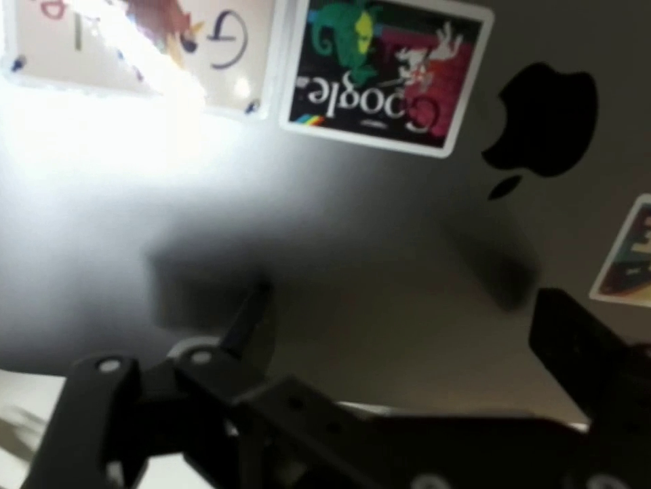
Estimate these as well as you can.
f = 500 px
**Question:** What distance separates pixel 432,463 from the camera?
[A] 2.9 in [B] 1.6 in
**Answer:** [A]

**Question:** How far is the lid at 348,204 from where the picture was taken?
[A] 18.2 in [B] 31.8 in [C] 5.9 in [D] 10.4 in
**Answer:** [C]

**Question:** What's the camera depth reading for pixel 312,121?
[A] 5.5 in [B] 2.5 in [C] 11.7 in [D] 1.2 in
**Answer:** [A]

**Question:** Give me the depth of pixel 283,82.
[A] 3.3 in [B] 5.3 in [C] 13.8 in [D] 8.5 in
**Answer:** [B]

